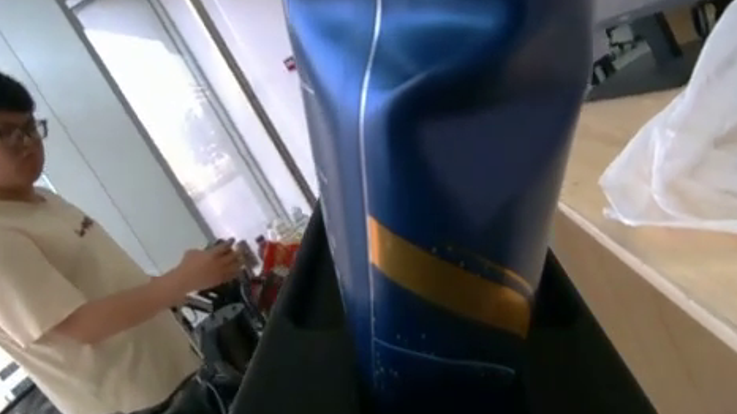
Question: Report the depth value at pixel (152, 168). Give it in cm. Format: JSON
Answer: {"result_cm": 321.1}

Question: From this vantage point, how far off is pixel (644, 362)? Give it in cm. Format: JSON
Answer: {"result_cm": 114.9}

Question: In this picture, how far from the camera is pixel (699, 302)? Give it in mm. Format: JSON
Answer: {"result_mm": 343}

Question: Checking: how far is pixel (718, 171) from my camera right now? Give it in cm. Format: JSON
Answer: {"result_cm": 46.0}

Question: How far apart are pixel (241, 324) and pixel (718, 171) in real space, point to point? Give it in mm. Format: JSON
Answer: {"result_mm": 482}

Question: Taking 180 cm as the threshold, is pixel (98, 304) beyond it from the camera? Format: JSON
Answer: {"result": false}

